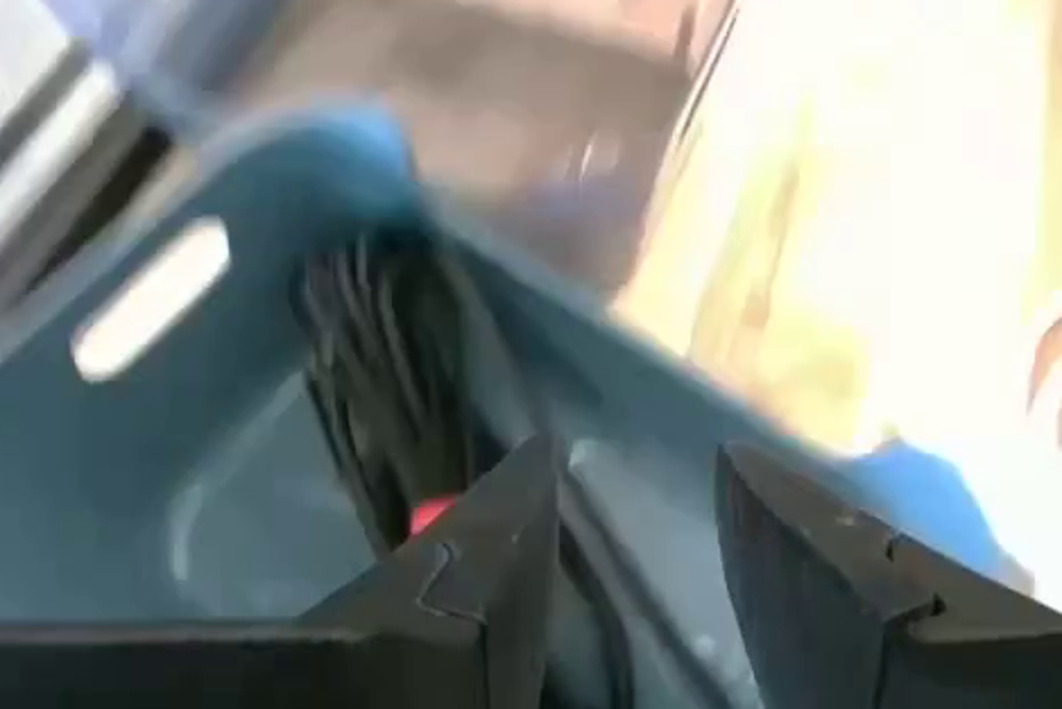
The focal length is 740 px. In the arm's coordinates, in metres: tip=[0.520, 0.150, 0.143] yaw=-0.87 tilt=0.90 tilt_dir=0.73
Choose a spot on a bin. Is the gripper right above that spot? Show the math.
Bin: pixel (44, 449)
Going straight down, the gripper lands at: (620, 628)
Offset right in the picture: about -0.144 m
Offset up in the picture: about 0.031 m
Picture right, in the arm's axes = (cos(yaw), sin(yaw)) = (cos(-0.87), sin(-0.87)) = (0.645, -0.764)
Picture up, in the arm's axes = (-sin(yaw), cos(yaw)) = (0.764, 0.645)
Move = offset right * picture right + offset up * picture up = -0.144 * (0.645, -0.764) + 0.031 * (0.764, 0.645) = (-0.069, 0.130) m
Target = tip + move = (0.520, 0.150) + (-0.069, 0.130) = (0.451, 0.280) m
Length of the move = sqrt((-0.069)^2 + 0.130^2) = 0.147 m
Lined up (within 0.02 m)? 0.147 >= 0.02, so no
